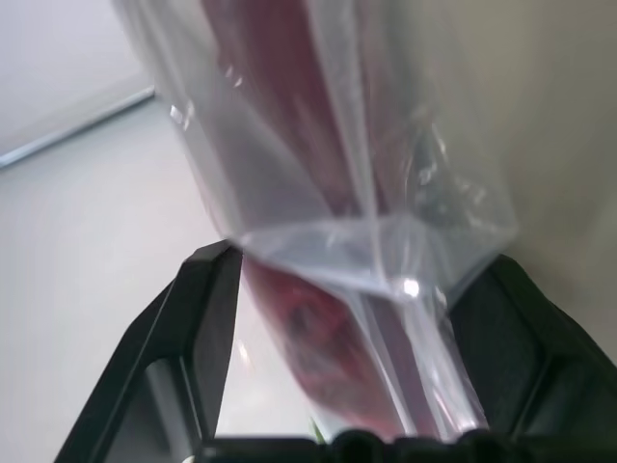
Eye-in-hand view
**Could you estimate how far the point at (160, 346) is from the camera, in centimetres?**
Its depth is about 6.1 cm.

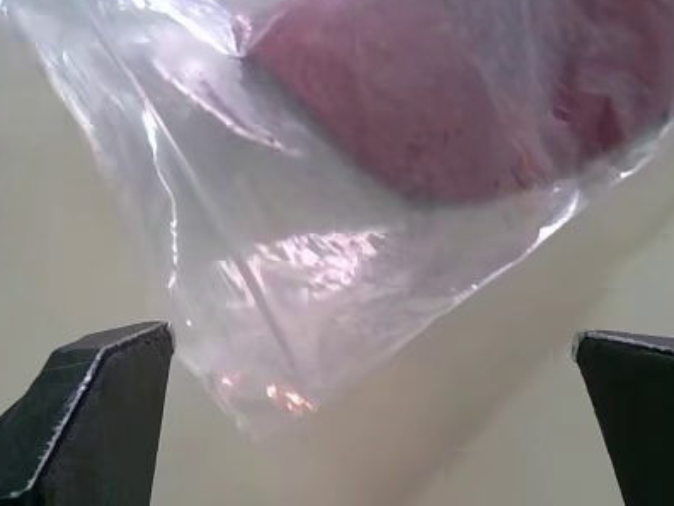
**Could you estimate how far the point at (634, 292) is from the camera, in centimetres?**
Its depth is about 18.4 cm.

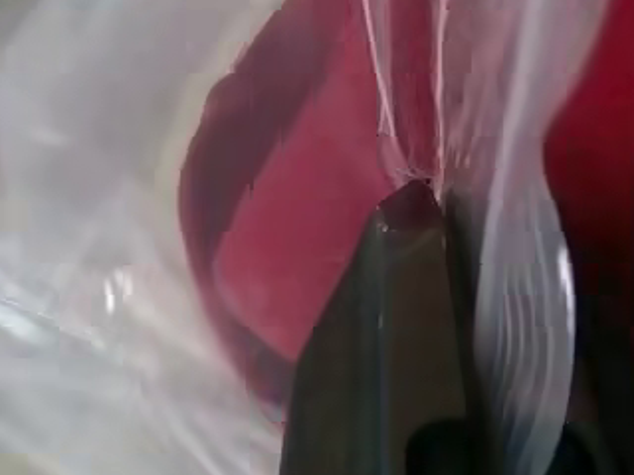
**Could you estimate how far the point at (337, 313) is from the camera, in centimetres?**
Its depth is about 6.9 cm.

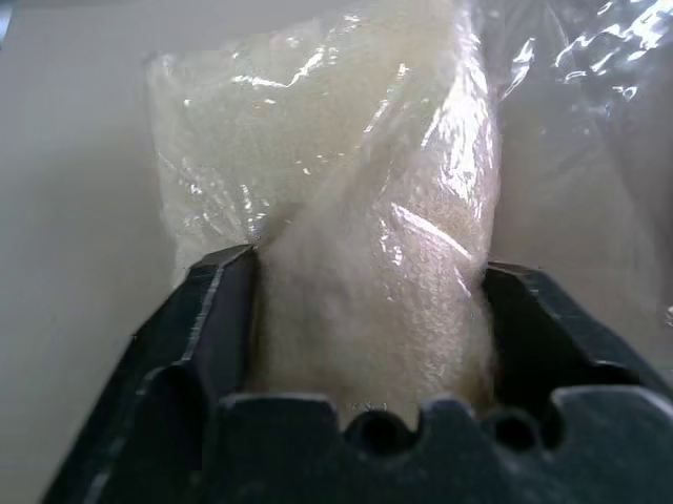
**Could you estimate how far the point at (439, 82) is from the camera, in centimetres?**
Its depth is about 8.6 cm.

